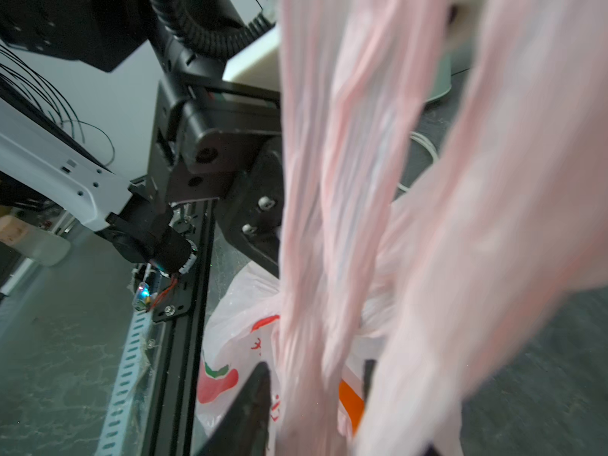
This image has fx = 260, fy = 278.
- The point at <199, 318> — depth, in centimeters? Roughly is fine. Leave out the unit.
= 40
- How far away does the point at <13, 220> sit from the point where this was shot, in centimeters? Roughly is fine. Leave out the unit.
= 54
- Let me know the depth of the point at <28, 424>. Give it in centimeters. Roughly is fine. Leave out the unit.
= 40
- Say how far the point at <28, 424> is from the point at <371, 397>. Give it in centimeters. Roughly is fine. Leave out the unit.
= 58
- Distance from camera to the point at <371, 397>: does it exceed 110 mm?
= Nope
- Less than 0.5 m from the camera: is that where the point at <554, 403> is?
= Yep
